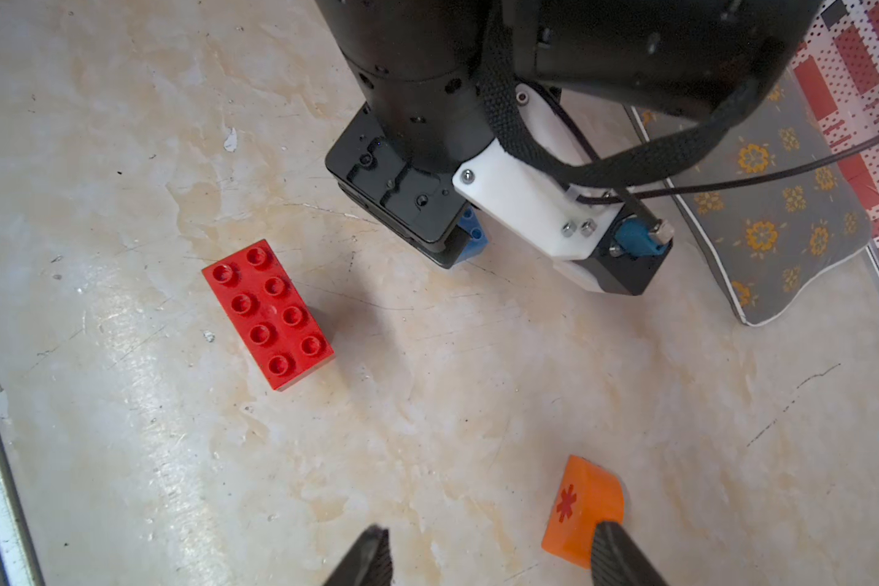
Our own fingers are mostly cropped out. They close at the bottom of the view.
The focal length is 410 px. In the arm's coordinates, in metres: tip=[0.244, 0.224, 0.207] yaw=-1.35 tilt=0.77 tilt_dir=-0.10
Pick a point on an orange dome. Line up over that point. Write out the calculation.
Orange dome: at (582, 504)
Where the gripper would land: (401, 482)
Gap right in the image ≈ 0.114 m
Gap up in the image ≈ -0.011 m
Image right, in the arm's axes = (cos(yaw), sin(yaw)) = (cos(-1.35), sin(-1.35)) = (0.219, -0.976)
Image up, in the arm's axes = (-sin(yaw), cos(yaw)) = (0.976, 0.219)
Move = gap right × image right + gap up × image up = 0.114 × (0.219, -0.976) + (-0.011) × (0.976, 0.219) = (0.014, -0.114) m
Goal = tip + move = (0.244, 0.224) + (0.014, -0.114) = (0.258, 0.110) m
Distance to move = √(0.014² + (-0.114)²) = 0.115 m
Lined up to begin with (within 0.02 m)? 0.115 ≥ 0.02, so no
